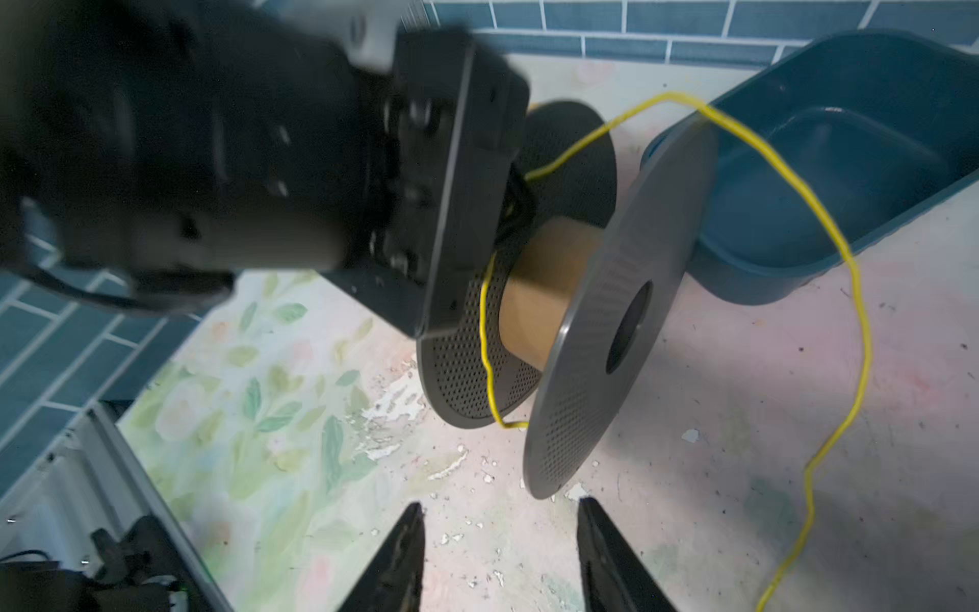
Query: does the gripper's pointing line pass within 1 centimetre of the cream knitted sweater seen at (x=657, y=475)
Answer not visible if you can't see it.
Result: not visible
Query: In the end effector frame, what up/down move lines me up with the cardboard core seen at (x=545, y=286) (cm)? Answer not visible if you can't see it.
Result: 2.4 centimetres up.
